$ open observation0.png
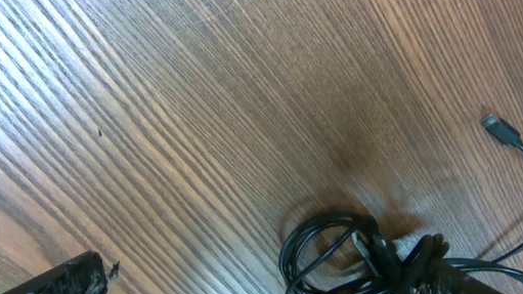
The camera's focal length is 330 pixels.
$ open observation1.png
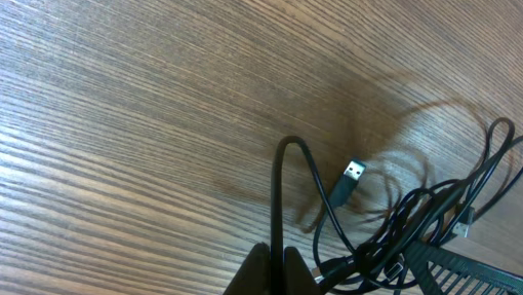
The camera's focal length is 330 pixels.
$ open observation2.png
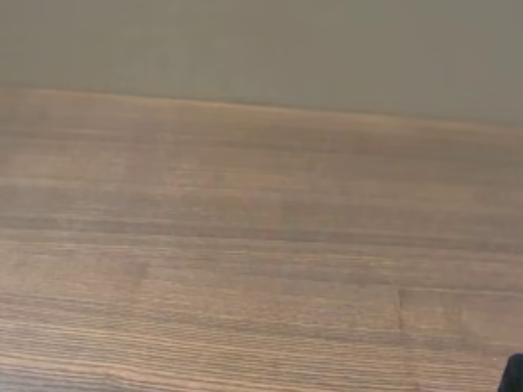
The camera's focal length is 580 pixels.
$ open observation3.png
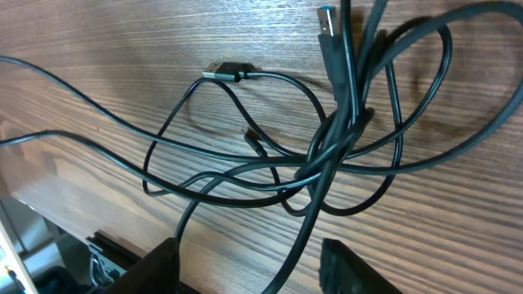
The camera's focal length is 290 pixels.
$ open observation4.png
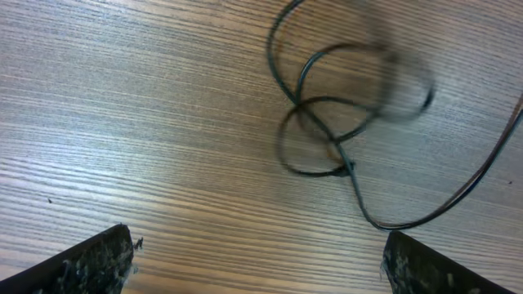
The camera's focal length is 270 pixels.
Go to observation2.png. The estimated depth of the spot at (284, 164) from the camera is 51.6 cm.
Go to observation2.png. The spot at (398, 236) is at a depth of 43.8 cm.
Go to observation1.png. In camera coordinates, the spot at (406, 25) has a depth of 21.9 cm.
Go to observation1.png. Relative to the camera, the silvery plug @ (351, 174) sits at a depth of 24.7 cm.
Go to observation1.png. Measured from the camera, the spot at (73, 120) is 19.1 cm away.
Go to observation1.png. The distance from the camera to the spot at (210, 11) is 18.7 cm.
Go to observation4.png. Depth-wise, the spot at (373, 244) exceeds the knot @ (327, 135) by 5.6 cm.
